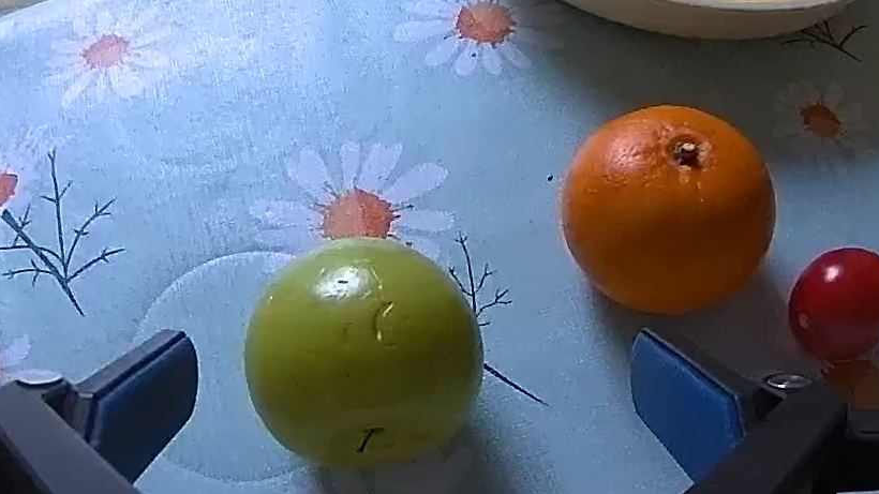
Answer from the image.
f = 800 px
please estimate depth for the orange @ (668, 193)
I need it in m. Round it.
0.19 meters
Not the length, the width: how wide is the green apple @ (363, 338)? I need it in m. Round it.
0.05 meters
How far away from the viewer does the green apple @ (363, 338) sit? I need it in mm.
159 millimeters
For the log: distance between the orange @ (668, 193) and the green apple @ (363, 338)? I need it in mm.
82 millimeters
